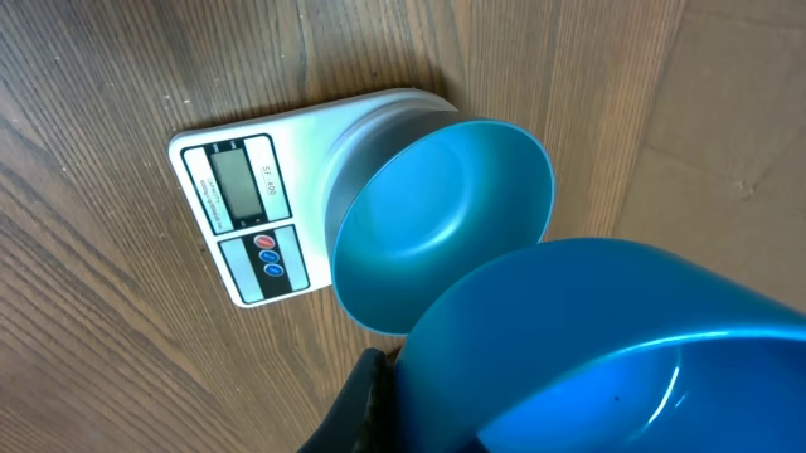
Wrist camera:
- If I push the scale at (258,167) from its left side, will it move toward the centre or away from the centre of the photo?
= toward the centre
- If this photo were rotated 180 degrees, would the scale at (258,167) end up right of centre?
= yes
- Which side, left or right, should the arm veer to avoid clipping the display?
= right
